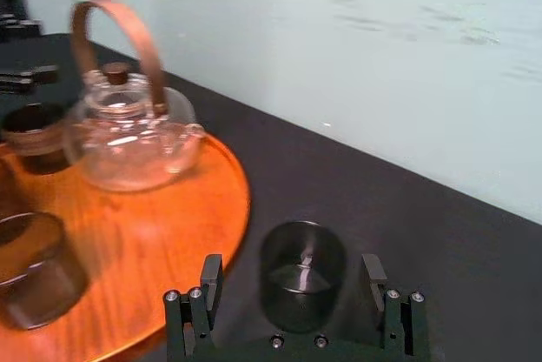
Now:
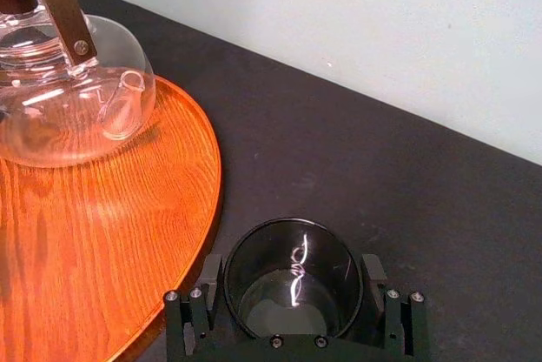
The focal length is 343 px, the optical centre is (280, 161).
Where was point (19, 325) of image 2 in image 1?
[109, 295]
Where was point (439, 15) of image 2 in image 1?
[405, 92]
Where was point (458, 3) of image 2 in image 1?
[416, 85]
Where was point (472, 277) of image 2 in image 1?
[431, 274]
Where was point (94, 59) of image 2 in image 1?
[166, 115]
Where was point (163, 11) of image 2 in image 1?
[195, 80]
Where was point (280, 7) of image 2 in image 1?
[291, 81]
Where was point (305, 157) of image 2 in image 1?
[309, 190]
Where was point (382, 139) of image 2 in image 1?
[367, 180]
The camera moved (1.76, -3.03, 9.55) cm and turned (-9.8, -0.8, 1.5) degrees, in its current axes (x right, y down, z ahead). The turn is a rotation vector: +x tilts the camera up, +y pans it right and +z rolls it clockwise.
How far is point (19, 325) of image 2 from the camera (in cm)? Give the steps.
Same point in image 1: (109, 295)
Lens distortion: small
Corrected for the turn = (109, 295) rotated by (9.8, 0.8, -1.5) degrees = (126, 234)
Parallax in x = 126 − 19 = 107 px
Pixels from centre = 126 − 280 = -154 px
Depth = (focal length × move right − pixels from centre × move ahead) ÷ parallax = (343 × 1.76 − (-154) × 9.55) ÷ 107 = (603.68 − (-1470.7)) ÷ 107 = 2074.38 ÷ 107 = 19.4 cm
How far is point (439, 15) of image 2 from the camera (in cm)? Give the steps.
Same point in image 1: (405, 92)
Lens distortion: small
Corrected for the turn = (405, 92) rotated by (9.8, 0.8, -1.5) degrees = (414, 24)
Parallax in x = 414 − 439 = -25 px
Pixels from centre = 414 − 280 = 134 px
Depth = (focal length × move right − pixels from centre × move ahead) ÷ parallax = (343 × 1.76 − 134 × 9.55) ÷ (-25) = (603.68 − 1279.7) ÷ (-25) = -676.02 ÷ (-25) = 27.0 cm
